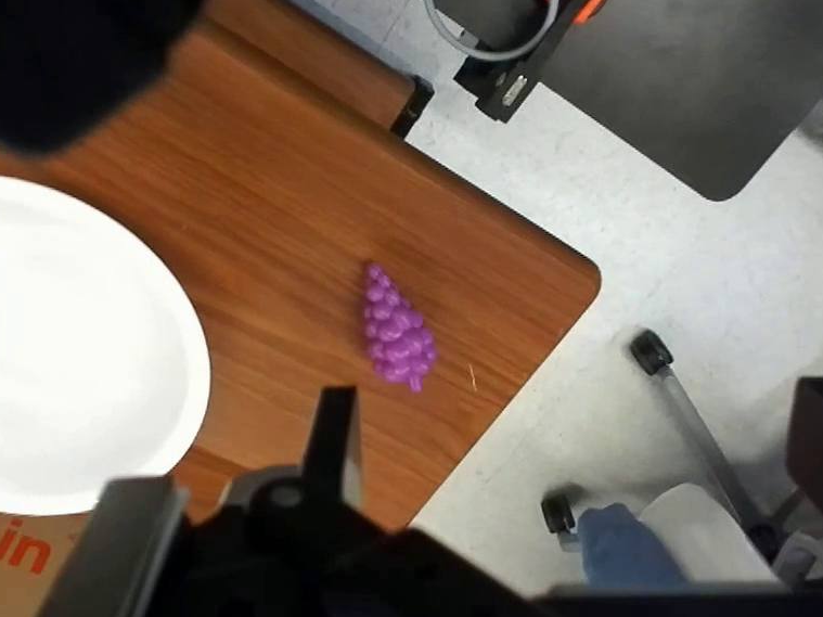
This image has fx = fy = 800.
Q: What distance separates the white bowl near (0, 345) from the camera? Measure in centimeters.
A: Roughly 48.6 cm from the viewpoint.
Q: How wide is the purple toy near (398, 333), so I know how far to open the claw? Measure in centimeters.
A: My estimate is 3.7 cm.
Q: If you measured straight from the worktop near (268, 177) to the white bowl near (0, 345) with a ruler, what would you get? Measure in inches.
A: Close to 7.8 in.
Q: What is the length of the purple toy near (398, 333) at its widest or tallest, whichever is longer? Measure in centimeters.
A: About 6.7 cm, I think.
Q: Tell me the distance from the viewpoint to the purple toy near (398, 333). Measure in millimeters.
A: It's 475 mm away.
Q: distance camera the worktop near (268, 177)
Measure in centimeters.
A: It's roughly 45.9 cm from the lens.
